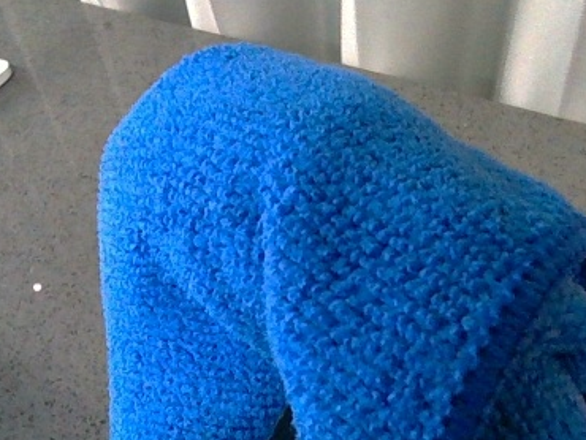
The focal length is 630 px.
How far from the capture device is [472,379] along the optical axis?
6.3cm

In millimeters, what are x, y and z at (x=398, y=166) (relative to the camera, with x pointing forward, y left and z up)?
(77, -13, 6)

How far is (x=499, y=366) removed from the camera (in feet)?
0.209

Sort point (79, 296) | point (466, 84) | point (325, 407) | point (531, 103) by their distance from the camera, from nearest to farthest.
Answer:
1. point (325, 407)
2. point (79, 296)
3. point (531, 103)
4. point (466, 84)

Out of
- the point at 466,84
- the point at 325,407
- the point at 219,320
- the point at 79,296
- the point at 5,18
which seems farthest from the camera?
the point at 5,18

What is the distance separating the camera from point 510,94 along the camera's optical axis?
49.6cm

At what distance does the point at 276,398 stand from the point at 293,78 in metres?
0.047

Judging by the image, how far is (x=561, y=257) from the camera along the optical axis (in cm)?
6.9

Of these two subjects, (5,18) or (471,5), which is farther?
(5,18)

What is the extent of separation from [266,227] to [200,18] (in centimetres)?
55.8

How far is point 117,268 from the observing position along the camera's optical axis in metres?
0.099

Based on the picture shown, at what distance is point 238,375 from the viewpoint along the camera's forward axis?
9.4 centimetres

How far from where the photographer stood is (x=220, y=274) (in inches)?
3.34

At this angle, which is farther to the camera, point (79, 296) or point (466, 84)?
point (466, 84)

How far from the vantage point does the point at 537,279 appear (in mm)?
66

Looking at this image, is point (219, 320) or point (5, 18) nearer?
point (219, 320)

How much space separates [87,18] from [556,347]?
2.157 ft

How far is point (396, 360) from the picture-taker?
65mm

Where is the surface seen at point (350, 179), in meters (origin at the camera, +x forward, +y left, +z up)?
(0.076, -0.007, 0.005)

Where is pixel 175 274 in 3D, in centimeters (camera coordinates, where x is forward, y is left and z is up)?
(9.3, 1.8, -0.8)
